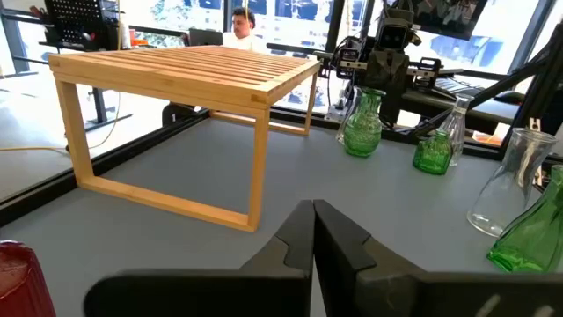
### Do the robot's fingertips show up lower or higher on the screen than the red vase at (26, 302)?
Higher

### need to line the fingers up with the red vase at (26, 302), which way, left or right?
Left

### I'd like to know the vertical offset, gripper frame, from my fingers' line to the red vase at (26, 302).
5.6 centimeters down

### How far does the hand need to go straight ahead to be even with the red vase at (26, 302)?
Approx. 0.9 centimeters

